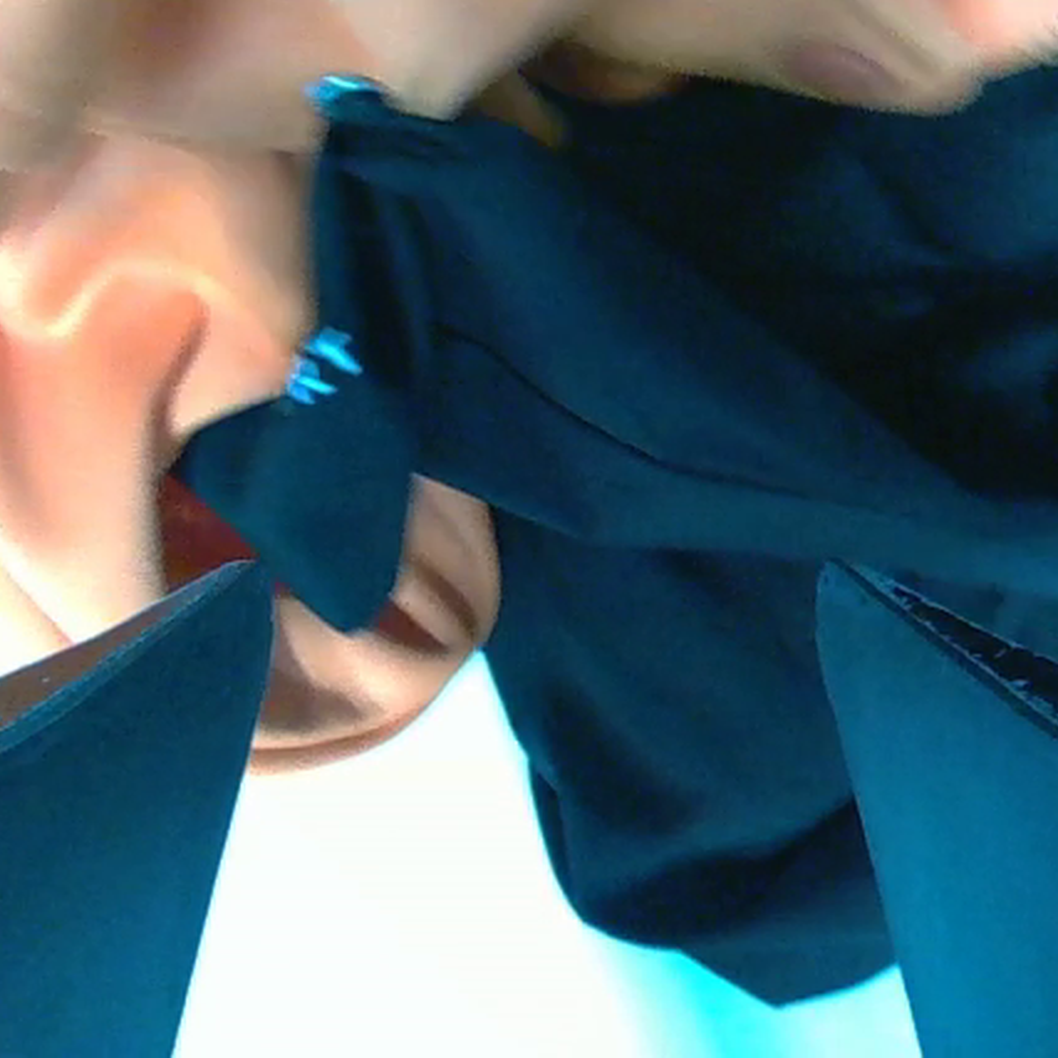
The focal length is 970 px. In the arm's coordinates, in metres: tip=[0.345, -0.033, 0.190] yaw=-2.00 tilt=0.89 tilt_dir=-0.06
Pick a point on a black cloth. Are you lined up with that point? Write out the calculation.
Black cloth: at (997, 353)
Where the gripper would land if lowered vertically: (643, 538)
Gap right in the image ≈ 0.064 m
Gap up in the image ≈ 0.036 m
Image right, in the arm's axes = (cos(yaw), sin(yaw)) = (cos(-2.00), sin(-2.00)) = (-0.416, -0.909)
Image up, in the arm's axes = (-sin(yaw), cos(yaw)) = (0.909, -0.416)
Move = gap right × image right + gap up × image up = 0.064 × (-0.416, -0.909) + 0.036 × (0.909, -0.416) = (0.006, -0.073) m
Target = tip + move = (0.345, -0.033) + (0.006, -0.073) = (0.351, -0.106) m
Length of the move = √(0.006² + (-0.073)²) = 0.073 m
Lined up (within 0.02 m)? 0.073 ≥ 0.02, so no
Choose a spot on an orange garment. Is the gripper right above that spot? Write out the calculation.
Orange garment: at (33, 130)
Where the gripper would land if lowered vertically: (643, 538)
Gap right in the image ≈ -0.063 m
Gap up in the image ≈ 0.067 m
Image right, in the arm's axes = (cos(yaw), sin(yaw)) = (cos(-2.00), sin(-2.00)) = (-0.416, -0.909)
Image up, in the arm's axes = (-sin(yaw), cos(yaw)) = (0.909, -0.416)
Move = gap right × image right + gap up × image up = -0.063 × (-0.416, -0.909) + 0.067 × (0.909, -0.416) = (0.087, 0.029) m
Target = tip + move = (0.345, -0.033) + (0.087, 0.029) = (0.432, -0.004) m
Length of the move = √(0.087² + 0.029²) = 0.092 m
Lined up (within 0.02 m)? 0.092 ≥ 0.02, so no
